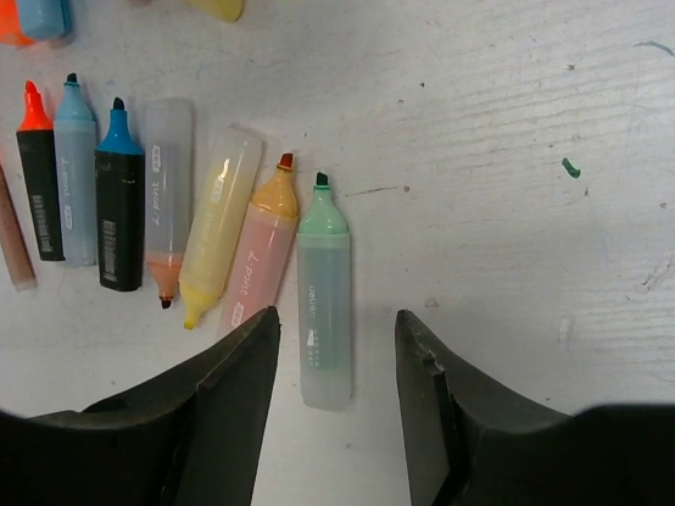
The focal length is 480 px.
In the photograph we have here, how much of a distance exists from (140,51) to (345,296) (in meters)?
0.164

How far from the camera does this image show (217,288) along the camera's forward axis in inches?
9.16

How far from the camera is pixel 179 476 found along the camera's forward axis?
0.066 m

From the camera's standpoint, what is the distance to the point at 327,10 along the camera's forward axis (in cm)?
20.2

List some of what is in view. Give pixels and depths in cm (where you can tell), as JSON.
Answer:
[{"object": "thin orange pen", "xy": [3, 220], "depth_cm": 30.0}, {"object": "clear pen", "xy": [167, 189]}, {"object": "green pen", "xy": [325, 276], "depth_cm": 21.0}, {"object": "yellow pen", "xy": [219, 226], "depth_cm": 22.3}, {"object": "orange cap", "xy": [9, 11], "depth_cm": 26.8}, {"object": "pink pen", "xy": [261, 256], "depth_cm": 21.4}]

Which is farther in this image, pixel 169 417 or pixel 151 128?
pixel 151 128

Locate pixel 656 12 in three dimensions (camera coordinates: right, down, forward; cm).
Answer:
(10.4, -7.8, 15.2)

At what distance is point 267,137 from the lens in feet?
0.727

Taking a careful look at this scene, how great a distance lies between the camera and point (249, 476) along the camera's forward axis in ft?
0.366

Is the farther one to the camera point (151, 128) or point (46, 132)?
point (46, 132)

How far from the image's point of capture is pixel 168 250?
0.781ft

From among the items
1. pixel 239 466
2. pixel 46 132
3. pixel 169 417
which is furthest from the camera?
pixel 46 132

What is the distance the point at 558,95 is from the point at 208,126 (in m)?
0.156

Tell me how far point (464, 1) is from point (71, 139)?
20.8cm

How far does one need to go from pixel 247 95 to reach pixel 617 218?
163mm

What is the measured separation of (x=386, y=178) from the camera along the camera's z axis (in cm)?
19.9

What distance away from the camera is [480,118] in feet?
0.590

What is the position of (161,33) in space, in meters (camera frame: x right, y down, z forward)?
(-0.087, -0.108, 0.241)
